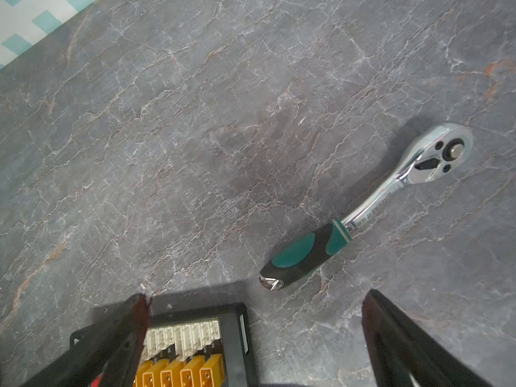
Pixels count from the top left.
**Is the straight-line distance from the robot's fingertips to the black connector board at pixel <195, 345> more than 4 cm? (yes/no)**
yes

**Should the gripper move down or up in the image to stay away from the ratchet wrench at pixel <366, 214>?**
down

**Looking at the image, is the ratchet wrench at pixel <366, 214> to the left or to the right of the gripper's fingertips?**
right

